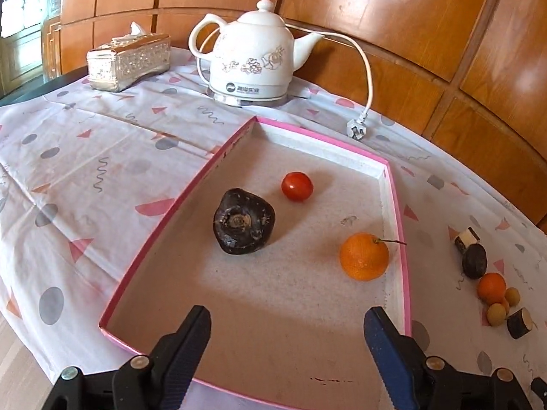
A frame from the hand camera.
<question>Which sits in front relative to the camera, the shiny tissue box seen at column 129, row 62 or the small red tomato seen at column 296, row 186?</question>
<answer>the small red tomato</answer>
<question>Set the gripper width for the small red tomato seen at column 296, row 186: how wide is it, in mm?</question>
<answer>around 31 mm</answer>
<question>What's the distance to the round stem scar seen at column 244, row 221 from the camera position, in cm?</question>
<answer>around 19.0 cm</answer>
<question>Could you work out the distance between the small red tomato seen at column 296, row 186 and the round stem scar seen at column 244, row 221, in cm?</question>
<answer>around 7.4 cm</answer>
